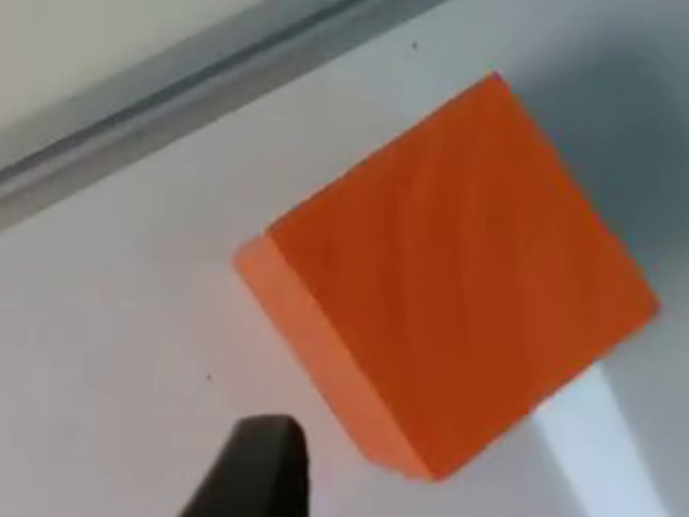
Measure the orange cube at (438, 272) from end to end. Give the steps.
Physical size ≈ 4.9 cm
Edge pixels: (360, 163), (535, 407)
Size in pixels = √((535 - 360)² + (407 - 163)²) = 300 px
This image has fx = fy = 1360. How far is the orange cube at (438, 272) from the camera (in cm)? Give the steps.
Distance from the camera = focal length × physical size / size in pixels = 1360 × 4.9 / 300 = 22.2 cm
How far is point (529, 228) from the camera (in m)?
0.23
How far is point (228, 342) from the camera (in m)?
0.27
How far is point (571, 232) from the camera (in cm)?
22.8
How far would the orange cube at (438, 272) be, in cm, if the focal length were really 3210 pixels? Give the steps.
Distance from the camera = focal length × physical size / size in pixels = 3210 × 4.9 / 300 = 52.4 cm
